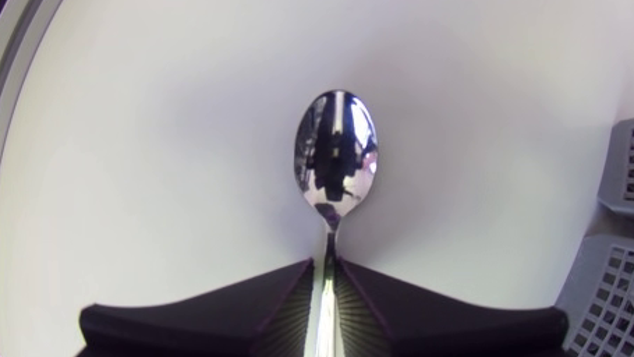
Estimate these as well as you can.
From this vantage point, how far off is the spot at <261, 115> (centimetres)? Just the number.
11.4
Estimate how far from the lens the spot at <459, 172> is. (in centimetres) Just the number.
11.2
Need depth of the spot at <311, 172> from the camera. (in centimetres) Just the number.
10.2
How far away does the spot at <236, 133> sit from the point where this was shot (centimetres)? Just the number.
11.5
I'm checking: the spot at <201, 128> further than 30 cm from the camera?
no
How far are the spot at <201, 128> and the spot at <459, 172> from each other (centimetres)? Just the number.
10.0
